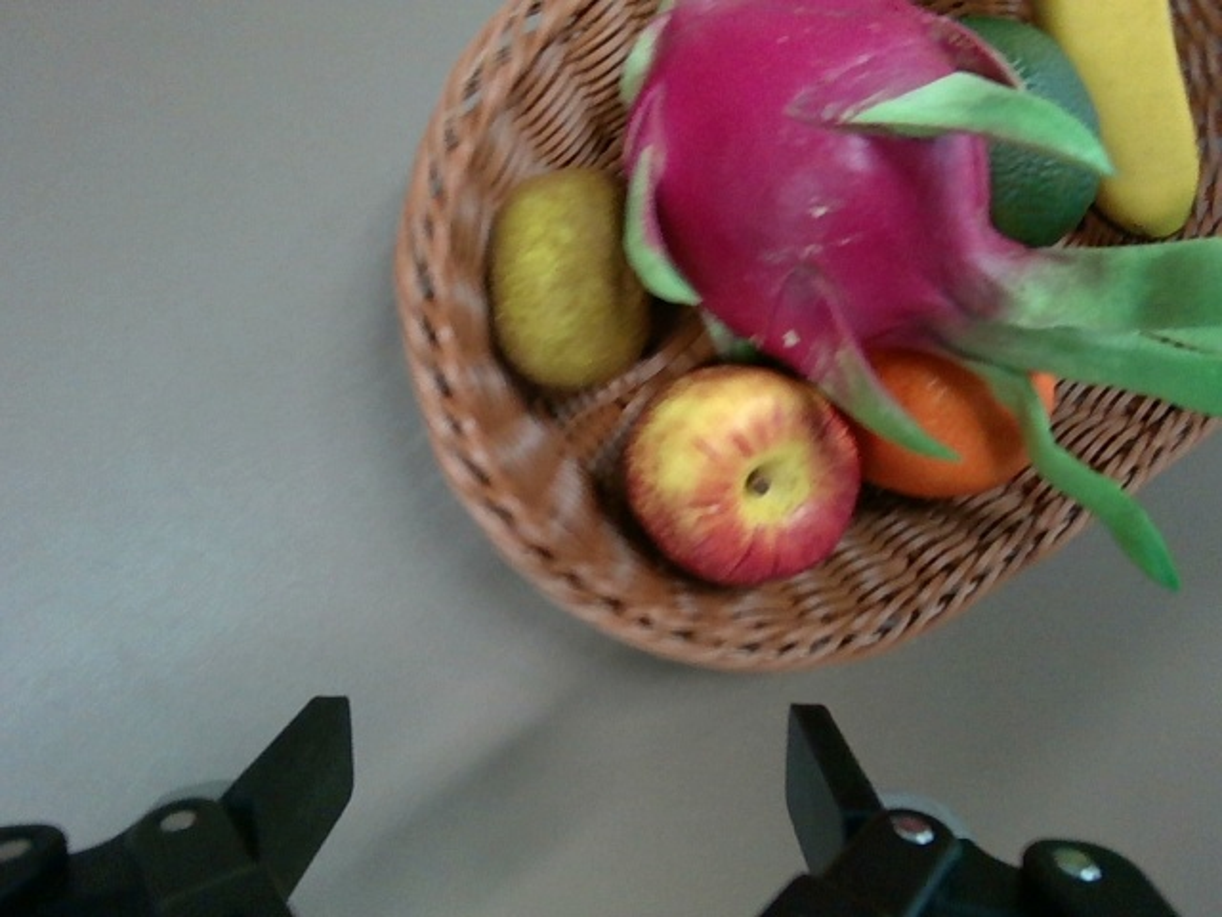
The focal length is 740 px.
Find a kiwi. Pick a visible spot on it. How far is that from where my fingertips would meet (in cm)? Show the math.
Where the fingertips would meet: pixel (570, 746), depth ~ 16.4 cm
Kiwi: pixel (564, 279), depth ~ 21.8 cm
Forward = object depth - fingertip depth = 21.8 - 16.4 = 5.4 cm
Right of the fingertips ~ -0.5 cm
Down from the fingertips ~ -11.7 cm
Total distance = sqrt(forward**2 + right**2 + down**2) = sqrt(5.4**2 + (-0.5)**2 + (-11.7)**2) = 12.9 cm
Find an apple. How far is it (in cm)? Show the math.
Position in the image: (741, 476)
Opposite edges: (633, 430), (850, 521)
Apparent size = sqrt((850 - 633)**2 + (521 - 430)**2) = 235 px
Actual size ~ 7.4 cm
Distance = focal length * actual size / apparent size = 740 * 7.4 / 235 = 23.3 cm
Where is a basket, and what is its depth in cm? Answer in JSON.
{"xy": [503, 480], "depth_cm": 21.8}
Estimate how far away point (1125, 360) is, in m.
0.20
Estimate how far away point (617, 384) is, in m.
0.28
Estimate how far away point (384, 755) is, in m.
0.28
